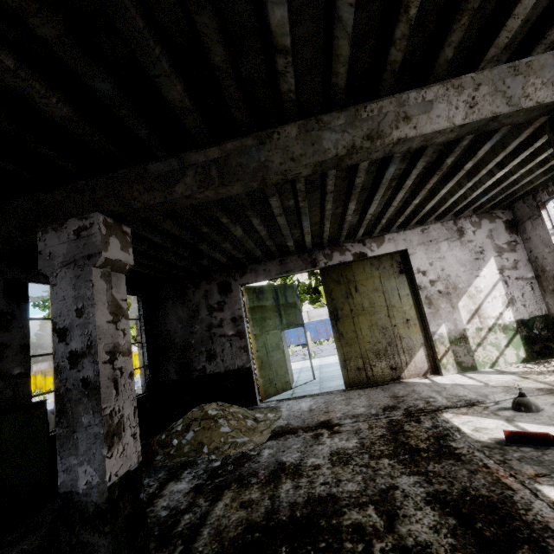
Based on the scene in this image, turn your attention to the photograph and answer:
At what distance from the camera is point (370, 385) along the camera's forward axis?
8469 mm

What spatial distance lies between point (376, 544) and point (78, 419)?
3.27 m

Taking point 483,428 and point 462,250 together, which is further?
point 462,250

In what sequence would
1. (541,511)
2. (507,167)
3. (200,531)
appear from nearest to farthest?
(541,511) → (200,531) → (507,167)

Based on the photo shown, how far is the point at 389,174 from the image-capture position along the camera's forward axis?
193 inches

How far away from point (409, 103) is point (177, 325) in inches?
348

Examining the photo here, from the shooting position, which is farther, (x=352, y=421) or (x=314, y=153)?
(x=352, y=421)

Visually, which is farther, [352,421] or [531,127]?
[352,421]

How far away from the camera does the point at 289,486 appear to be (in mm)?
4004

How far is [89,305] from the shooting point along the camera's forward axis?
306 centimetres

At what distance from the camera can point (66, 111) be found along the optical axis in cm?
254

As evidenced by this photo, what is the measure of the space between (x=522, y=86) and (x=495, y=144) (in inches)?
103

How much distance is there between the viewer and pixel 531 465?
3.45 m

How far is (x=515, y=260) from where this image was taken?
8.20m

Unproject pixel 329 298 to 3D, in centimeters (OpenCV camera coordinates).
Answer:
(172, 70, 911)

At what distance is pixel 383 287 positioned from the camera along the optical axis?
351 inches

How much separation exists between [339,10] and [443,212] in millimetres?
7509

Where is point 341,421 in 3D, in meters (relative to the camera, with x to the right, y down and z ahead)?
(1.42, 3.17, 6.09)

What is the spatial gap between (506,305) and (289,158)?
849cm

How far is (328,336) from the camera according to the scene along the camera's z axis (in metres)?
28.0

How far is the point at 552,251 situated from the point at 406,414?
598 centimetres

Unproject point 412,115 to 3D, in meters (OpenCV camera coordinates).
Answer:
(1.42, -1.69, 2.91)

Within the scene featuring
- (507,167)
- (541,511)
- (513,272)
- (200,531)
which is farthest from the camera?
(513,272)
